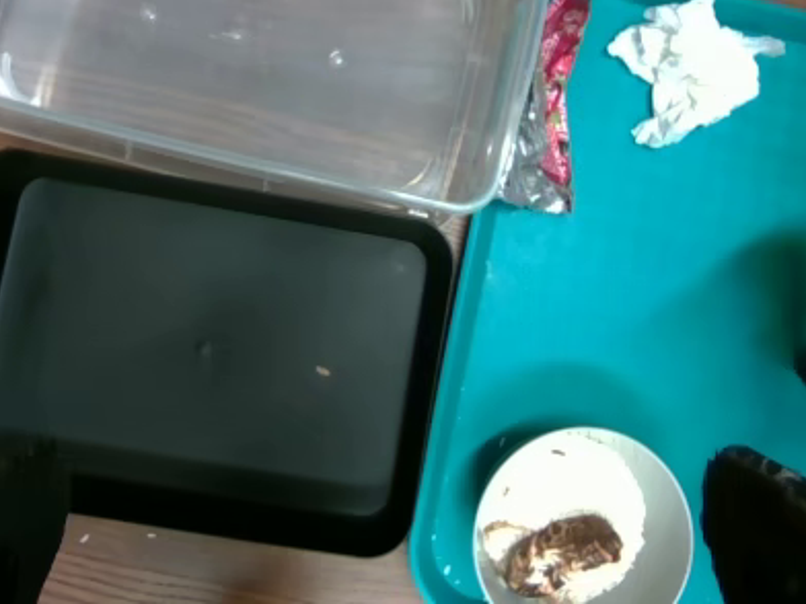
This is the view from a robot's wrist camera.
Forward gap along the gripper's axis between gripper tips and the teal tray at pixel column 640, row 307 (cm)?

Around 28.4 cm.

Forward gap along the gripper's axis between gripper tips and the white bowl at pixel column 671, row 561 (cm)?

Around 18.3 cm.

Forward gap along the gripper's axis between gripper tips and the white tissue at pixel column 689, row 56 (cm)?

Around 33.9 cm.

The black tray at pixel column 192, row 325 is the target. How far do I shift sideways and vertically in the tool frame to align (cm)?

Left by 11.6 cm, then down by 15.0 cm.

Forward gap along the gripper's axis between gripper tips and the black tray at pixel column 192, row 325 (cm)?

Around 26.1 cm.

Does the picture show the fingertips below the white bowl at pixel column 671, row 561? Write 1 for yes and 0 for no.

0.

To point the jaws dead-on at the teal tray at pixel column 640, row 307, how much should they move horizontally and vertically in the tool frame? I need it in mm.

Right by 157 mm, then down by 151 mm.

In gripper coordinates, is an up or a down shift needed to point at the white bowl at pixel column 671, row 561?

Down.

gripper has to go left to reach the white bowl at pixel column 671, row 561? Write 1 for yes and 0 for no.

0

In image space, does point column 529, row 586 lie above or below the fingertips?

Below.

